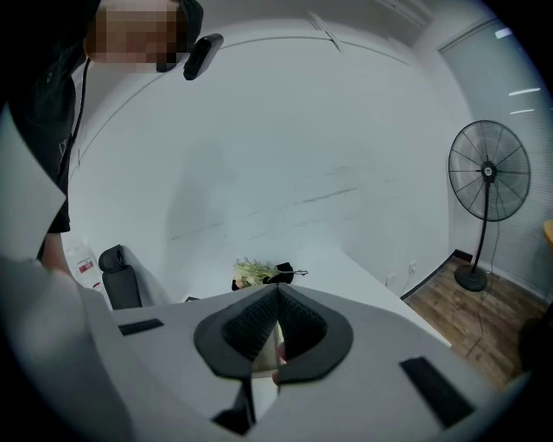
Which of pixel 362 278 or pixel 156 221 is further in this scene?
pixel 156 221

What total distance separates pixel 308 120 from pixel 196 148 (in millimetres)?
568

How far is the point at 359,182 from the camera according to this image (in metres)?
0.602

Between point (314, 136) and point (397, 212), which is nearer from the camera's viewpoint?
point (314, 136)

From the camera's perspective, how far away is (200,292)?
0.600 m

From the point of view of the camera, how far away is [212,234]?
0.607 metres

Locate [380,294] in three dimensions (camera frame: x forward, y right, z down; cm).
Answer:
(32.9, 33.7, 24.6)

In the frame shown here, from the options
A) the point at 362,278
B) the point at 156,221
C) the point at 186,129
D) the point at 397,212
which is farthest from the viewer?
the point at 397,212

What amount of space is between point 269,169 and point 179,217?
0.521m

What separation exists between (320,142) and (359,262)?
2.289 ft

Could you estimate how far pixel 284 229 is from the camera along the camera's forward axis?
2.042 ft

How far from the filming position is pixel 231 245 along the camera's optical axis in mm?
621

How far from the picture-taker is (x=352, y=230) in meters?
0.644

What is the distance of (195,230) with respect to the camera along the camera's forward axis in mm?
600

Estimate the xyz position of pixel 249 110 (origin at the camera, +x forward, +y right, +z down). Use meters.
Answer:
(0.517, -0.139, -0.531)

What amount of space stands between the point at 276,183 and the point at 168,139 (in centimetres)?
64.1

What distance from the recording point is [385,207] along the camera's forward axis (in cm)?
63.4

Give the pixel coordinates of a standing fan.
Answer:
(487, 177)
